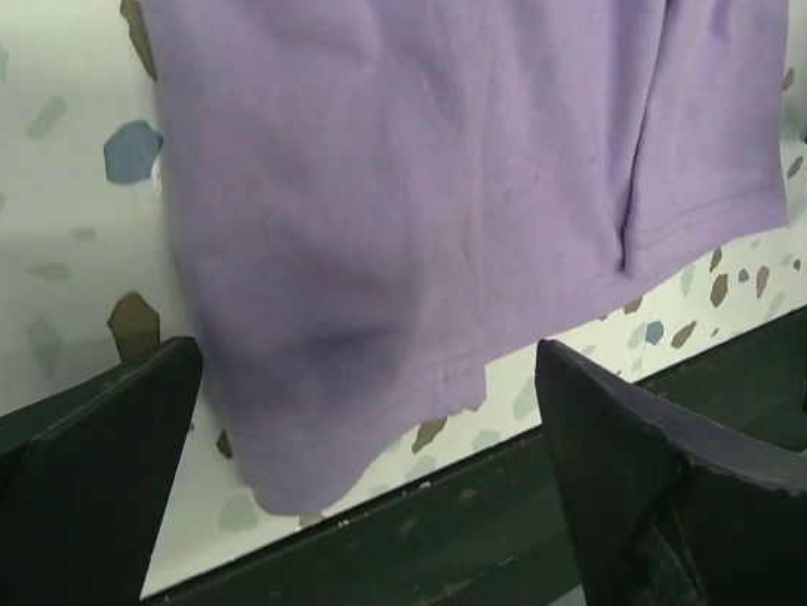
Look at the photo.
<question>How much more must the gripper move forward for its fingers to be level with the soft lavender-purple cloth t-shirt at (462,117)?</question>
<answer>6.9 centimetres.</answer>
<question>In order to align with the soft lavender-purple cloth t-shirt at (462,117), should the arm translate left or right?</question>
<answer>Right.</answer>
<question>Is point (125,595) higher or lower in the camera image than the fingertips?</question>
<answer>Lower.</answer>
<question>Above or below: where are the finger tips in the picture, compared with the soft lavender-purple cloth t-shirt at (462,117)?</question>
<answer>Below.</answer>
